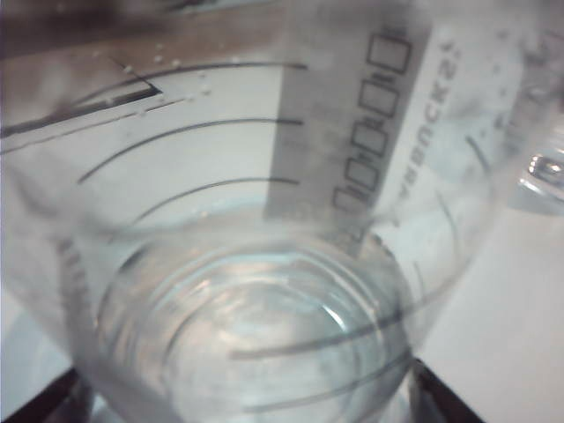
How far away from the viewer does pixel (x=456, y=330) sit? (in m)
Maybe 0.132 metres.
How far away from the viewer does pixel (x=254, y=309) sit? (in m)
Maybe 0.138 metres.
How far away from the viewer does pixel (x=412, y=376) sit? (in m)
Maybe 0.083 metres.
How far away from the viewer does pixel (x=548, y=408) sit? (in m)
Maybe 0.113 metres.
How far away from the viewer does pixel (x=53, y=373) sit? (in m)
Maybe 0.119 metres.
How far away from the viewer does pixel (x=509, y=393) sit? (in m)
Maybe 0.116 metres.
Range to pixel (x=494, y=317)? (in m)
Close to 0.137 metres.
How far would I have to move to get from pixel (x=456, y=330) to pixel (x=548, y=408) in a straight line? (in m)
About 0.032 metres, straight-line.
